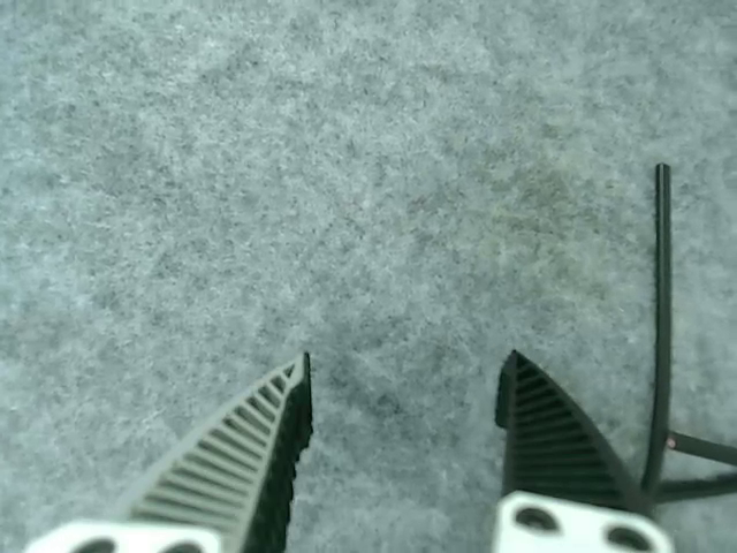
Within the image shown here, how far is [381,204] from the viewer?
15.8cm

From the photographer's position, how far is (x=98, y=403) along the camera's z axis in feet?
0.464

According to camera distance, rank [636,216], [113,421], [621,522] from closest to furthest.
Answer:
[621,522]
[113,421]
[636,216]

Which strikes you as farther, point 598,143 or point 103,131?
point 598,143

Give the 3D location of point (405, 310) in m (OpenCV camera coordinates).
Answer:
(0.012, 0.010, 0.156)

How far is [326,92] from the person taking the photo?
159 millimetres

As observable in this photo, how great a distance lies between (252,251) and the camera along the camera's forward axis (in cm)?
15.2

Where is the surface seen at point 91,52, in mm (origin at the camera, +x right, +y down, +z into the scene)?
(-79, -64, 150)

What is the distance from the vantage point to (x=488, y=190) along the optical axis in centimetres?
16.3

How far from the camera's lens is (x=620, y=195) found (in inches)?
6.73

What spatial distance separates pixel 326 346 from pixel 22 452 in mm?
85

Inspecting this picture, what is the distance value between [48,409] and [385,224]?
0.346 ft

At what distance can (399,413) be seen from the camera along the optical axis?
153 millimetres

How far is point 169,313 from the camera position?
0.482ft

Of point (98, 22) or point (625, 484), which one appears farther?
point (98, 22)

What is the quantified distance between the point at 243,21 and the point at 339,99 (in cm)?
3.7

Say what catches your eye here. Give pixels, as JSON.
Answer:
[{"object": "black cable", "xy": [662, 312]}]

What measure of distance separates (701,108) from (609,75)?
35 mm
